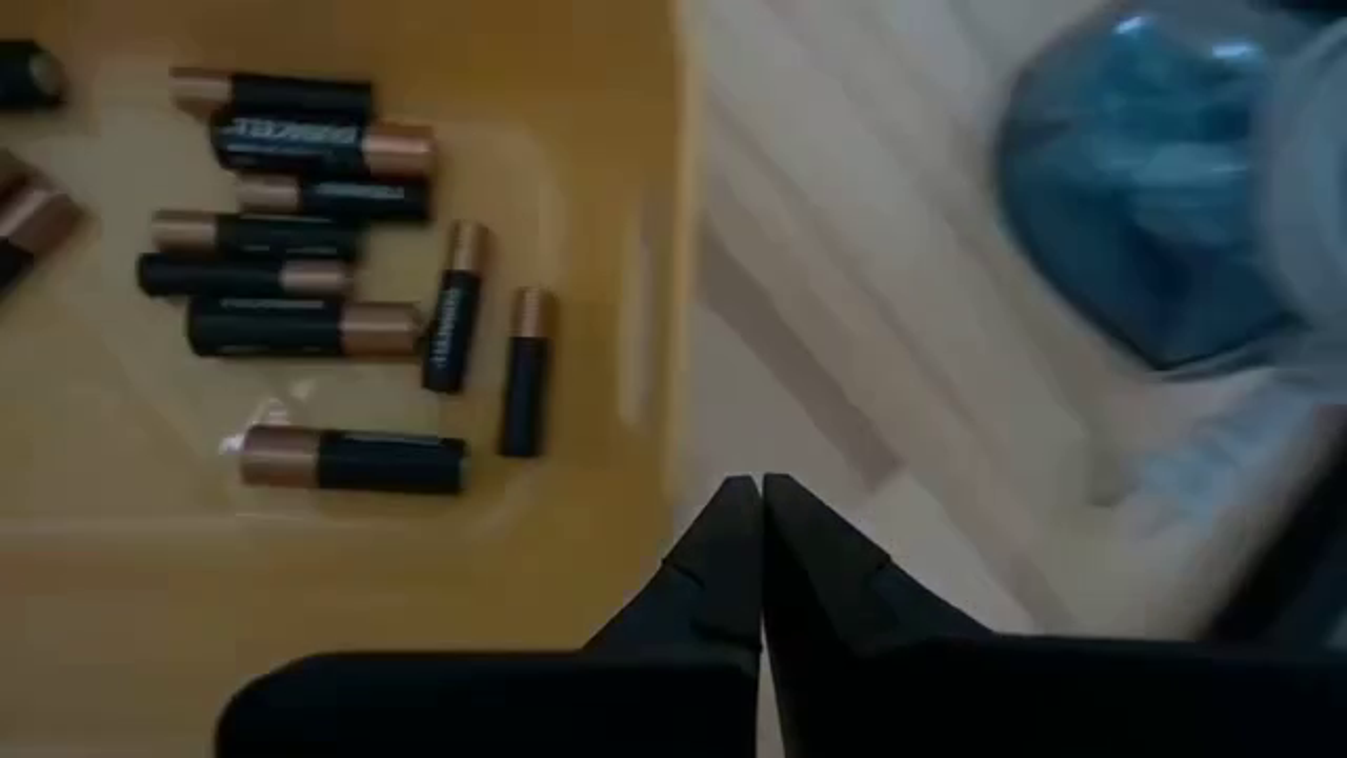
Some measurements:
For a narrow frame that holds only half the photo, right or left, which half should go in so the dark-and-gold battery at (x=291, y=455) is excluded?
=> right
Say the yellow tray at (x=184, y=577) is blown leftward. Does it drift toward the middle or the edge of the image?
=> the edge
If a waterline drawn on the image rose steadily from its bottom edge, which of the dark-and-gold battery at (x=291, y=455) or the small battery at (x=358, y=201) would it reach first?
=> the dark-and-gold battery
